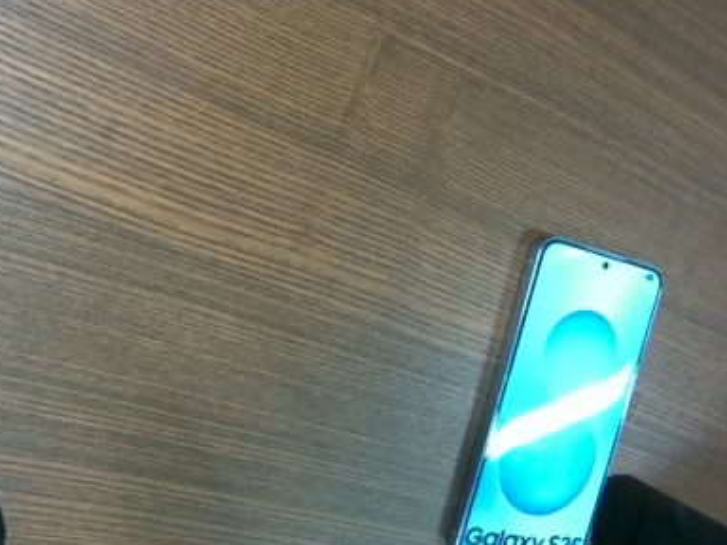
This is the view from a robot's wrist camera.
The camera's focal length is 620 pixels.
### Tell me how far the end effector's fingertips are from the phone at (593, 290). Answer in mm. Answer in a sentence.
It measures 214 millimeters.

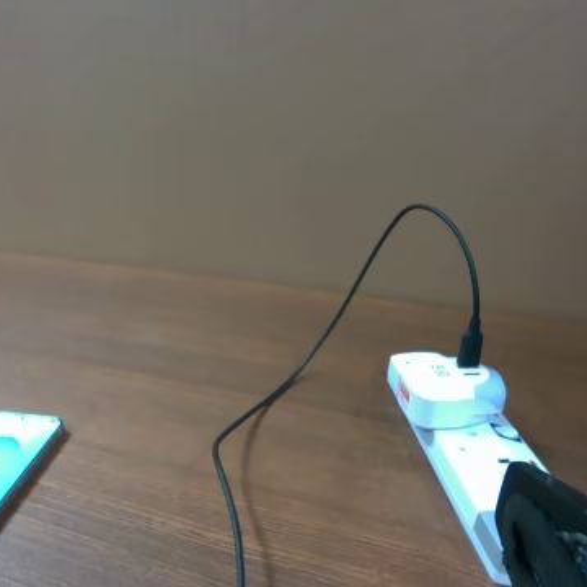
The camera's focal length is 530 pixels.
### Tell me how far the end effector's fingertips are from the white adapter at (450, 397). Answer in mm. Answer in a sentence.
It measures 296 millimeters.

